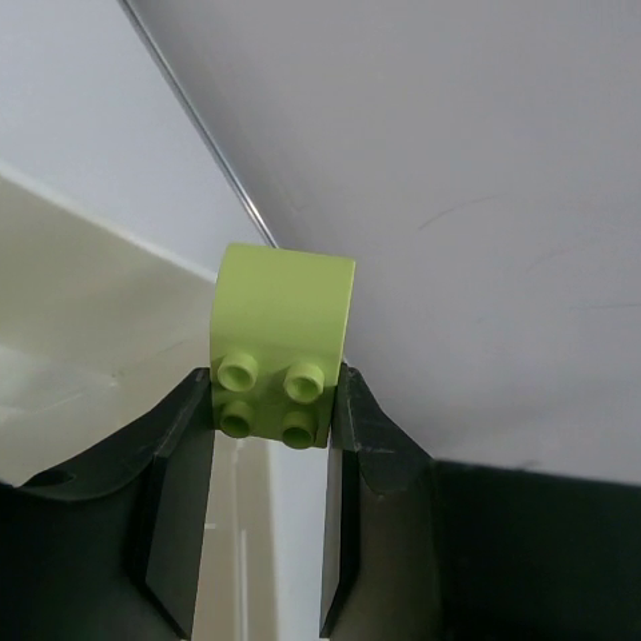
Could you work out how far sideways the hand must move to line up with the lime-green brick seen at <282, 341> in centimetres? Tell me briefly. Just about 0.7cm right.
